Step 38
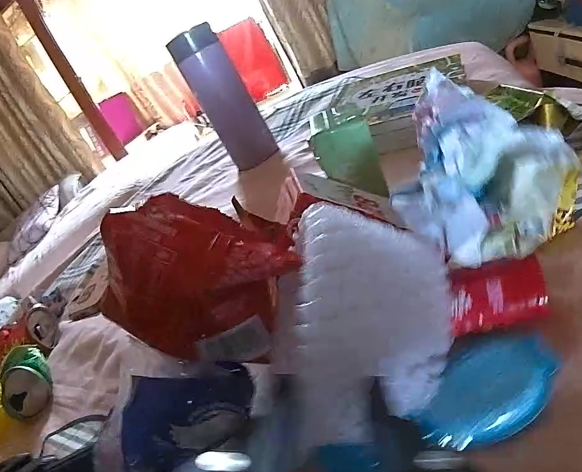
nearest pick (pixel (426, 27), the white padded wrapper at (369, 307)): The white padded wrapper at (369, 307).
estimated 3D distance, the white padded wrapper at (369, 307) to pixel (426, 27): 1438mm.
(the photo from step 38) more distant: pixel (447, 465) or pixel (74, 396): Pixel (74, 396).
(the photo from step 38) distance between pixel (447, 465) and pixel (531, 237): 103mm.
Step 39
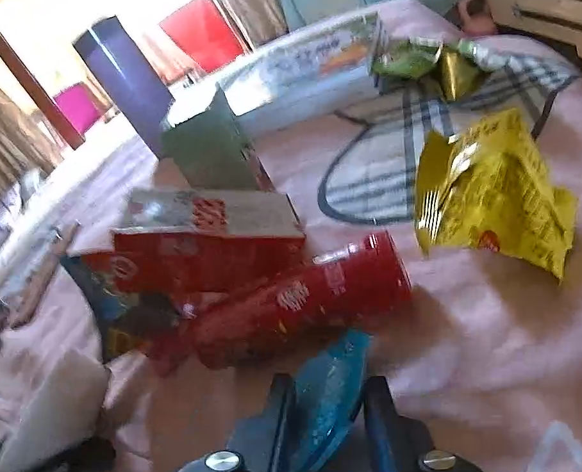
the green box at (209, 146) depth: 201mm.
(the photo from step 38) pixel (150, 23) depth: 2749mm.
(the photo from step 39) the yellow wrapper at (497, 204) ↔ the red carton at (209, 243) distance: 111mm.
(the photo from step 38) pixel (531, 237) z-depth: 134mm.
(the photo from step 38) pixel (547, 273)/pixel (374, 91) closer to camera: Pixel (547, 273).
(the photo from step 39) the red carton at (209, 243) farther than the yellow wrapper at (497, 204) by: 37mm.
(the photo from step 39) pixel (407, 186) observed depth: 190mm.
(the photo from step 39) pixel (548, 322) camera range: 105mm.
